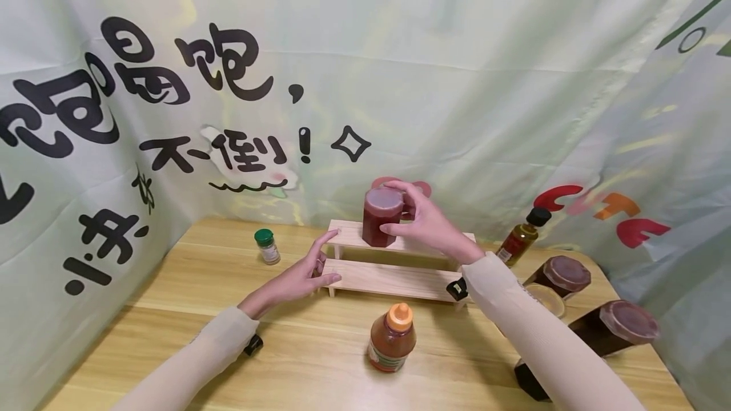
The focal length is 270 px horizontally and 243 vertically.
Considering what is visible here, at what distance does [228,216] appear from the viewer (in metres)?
0.704

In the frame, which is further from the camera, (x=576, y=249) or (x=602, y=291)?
(x=576, y=249)

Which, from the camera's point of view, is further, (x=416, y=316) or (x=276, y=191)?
(x=276, y=191)

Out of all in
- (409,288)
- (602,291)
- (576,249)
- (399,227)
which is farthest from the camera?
(576,249)

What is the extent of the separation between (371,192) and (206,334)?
0.343m

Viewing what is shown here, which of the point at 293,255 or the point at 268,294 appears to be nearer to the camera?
the point at 268,294

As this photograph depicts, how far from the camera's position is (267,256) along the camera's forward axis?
0.581 m

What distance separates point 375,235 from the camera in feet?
1.635

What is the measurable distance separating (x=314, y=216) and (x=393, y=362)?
39.0 cm

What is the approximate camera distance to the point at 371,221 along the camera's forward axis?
48.2 centimetres

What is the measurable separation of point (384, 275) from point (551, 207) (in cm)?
37.7

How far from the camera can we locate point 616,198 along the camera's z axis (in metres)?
0.519

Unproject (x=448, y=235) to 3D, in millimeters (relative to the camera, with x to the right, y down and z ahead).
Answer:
(131, 50, 400)

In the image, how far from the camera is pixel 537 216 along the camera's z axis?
1.645 ft

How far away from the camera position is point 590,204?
54.0cm

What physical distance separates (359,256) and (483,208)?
1.009ft

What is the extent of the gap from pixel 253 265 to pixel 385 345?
1.198ft

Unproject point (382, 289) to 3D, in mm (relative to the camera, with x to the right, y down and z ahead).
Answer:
(42, 176, 508)

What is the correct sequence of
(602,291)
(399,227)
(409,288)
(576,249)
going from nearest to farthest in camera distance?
(399,227) < (409,288) < (602,291) < (576,249)

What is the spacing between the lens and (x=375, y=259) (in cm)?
63.9

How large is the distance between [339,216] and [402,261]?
0.626 ft

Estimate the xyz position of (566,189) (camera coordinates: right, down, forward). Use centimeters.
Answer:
(39.3, -3.3, 51.2)

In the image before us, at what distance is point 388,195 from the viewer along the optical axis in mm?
463
